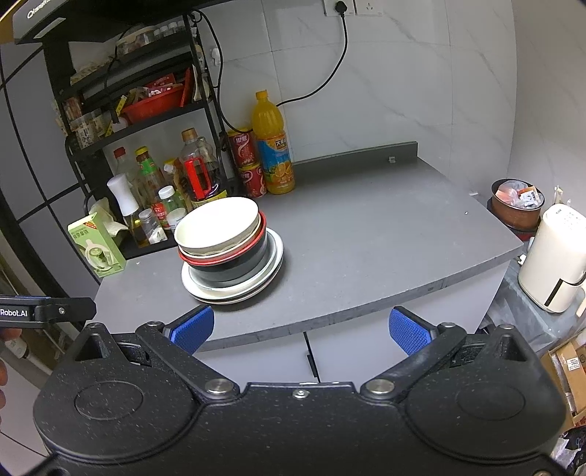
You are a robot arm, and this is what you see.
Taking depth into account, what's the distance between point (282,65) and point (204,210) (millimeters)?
around 422 millimeters

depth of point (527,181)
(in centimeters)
around 79.8 centimeters

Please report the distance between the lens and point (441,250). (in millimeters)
around 447 millimeters

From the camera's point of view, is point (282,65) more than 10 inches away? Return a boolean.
true

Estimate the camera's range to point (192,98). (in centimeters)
around 46.8 centimeters

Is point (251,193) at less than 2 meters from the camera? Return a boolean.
true

